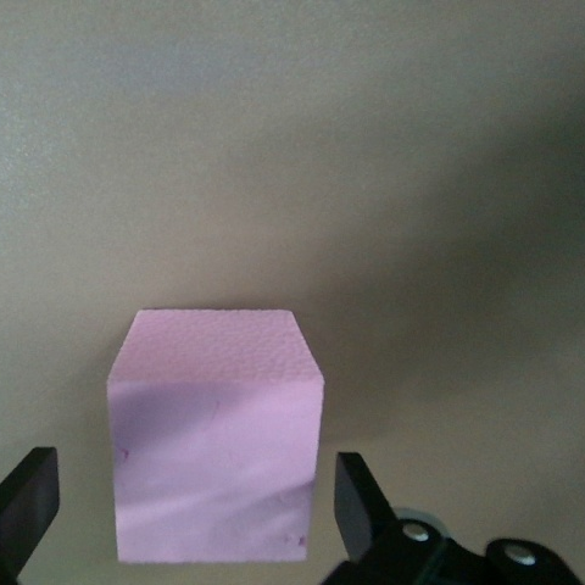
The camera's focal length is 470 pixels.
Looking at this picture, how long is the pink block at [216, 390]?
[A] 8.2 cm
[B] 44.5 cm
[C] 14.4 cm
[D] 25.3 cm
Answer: [A]
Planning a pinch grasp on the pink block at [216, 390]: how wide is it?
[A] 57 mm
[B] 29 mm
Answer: [A]
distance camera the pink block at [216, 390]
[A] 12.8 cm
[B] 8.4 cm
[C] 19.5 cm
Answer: [A]
